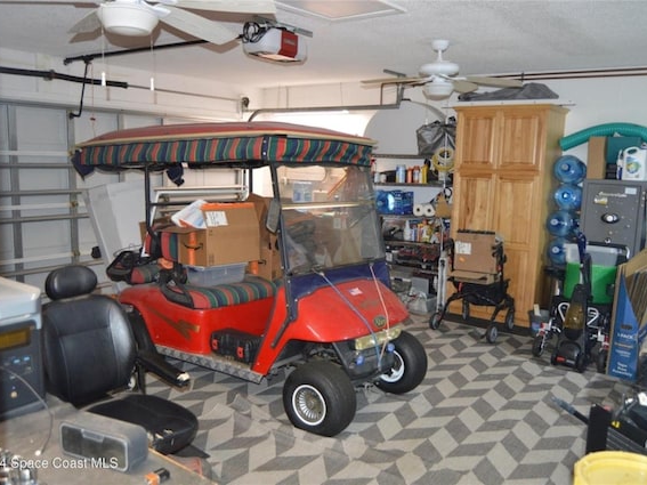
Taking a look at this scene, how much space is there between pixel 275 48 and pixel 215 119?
4.45 meters

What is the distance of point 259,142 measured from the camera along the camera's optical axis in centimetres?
382

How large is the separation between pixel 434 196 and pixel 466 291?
1.87 m

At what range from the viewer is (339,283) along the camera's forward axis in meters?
4.20

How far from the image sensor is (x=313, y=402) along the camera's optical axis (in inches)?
154

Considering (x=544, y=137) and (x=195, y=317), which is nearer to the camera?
(x=195, y=317)

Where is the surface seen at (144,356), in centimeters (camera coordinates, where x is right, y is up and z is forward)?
(-102, -65, 326)

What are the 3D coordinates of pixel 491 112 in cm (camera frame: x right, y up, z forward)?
(189, 146, 639)

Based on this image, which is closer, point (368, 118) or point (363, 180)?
point (363, 180)

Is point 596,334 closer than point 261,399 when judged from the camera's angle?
No

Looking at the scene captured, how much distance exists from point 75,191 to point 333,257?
3.99 m

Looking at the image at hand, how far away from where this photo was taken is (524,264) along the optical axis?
6.35m

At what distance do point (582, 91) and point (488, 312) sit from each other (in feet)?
8.97

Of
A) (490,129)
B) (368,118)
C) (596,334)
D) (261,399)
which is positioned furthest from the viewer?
(368,118)

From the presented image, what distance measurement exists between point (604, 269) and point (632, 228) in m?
0.67

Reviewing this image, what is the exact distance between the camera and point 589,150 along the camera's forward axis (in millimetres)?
6096

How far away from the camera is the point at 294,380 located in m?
3.89

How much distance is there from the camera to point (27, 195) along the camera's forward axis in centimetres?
651

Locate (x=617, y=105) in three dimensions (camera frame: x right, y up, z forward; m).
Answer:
(3.26, 1.52, 6.27)

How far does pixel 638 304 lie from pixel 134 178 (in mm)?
6058

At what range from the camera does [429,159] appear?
23.9 feet

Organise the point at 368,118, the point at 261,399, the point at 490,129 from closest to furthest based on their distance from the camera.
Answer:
the point at 261,399 → the point at 490,129 → the point at 368,118

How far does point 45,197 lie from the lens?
674 cm
